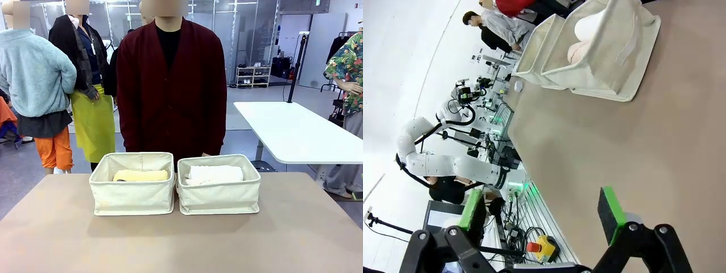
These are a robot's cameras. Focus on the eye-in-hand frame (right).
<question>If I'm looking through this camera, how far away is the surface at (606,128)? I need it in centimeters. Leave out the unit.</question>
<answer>42.8</answer>
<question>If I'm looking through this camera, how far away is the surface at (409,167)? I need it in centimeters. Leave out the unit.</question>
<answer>84.6</answer>
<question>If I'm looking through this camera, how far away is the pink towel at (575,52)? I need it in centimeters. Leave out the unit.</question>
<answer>50.8</answer>
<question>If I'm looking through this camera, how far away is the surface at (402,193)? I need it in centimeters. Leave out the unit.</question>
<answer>286.5</answer>
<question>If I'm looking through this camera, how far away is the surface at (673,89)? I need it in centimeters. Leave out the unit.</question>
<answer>29.4</answer>
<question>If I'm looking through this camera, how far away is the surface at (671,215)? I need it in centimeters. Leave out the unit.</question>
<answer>23.5</answer>
